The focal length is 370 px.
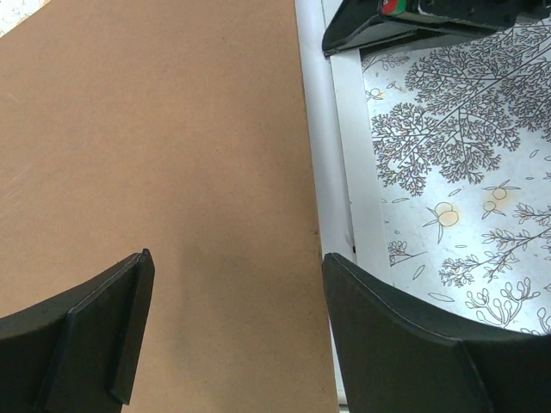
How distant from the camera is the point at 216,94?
0.856ft

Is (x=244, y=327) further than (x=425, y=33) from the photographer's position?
Yes

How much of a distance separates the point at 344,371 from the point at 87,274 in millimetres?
231

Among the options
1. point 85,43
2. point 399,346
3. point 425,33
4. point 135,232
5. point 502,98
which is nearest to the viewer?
point 399,346

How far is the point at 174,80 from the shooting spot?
0.27 meters

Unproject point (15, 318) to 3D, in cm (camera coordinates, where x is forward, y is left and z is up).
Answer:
(7.6, 5.7, -2.5)

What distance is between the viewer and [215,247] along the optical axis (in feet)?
0.81

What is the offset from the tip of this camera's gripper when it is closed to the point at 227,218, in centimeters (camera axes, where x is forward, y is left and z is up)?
(10.0, 1.7, 1.3)

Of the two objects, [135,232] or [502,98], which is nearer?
[502,98]

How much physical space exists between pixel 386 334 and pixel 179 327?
0.643 feet

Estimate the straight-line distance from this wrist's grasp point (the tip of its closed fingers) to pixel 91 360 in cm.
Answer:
7.1

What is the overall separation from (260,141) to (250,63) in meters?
0.06

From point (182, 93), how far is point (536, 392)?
265 millimetres

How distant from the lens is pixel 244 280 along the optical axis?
0.24 metres

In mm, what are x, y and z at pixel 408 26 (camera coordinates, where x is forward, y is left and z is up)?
(190, -65, 89)

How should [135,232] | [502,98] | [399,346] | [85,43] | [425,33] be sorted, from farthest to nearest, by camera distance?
[85,43] > [135,232] > [502,98] > [425,33] > [399,346]

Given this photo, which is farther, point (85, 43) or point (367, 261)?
point (85, 43)

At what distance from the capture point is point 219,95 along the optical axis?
0.26m

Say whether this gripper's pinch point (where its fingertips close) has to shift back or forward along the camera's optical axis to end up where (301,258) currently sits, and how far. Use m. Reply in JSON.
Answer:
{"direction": "forward", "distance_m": 0.082}

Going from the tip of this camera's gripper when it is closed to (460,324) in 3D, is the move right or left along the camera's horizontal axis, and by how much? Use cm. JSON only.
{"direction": "right", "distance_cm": 5.3}

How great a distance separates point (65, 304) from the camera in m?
0.09

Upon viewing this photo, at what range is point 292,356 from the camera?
0.23m

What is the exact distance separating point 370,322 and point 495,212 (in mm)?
167

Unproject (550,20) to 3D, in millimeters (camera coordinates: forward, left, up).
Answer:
(229, -158, 108)

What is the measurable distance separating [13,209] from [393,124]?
0.32m

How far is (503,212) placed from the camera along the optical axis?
0.22 metres

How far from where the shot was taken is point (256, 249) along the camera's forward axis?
24.0 cm
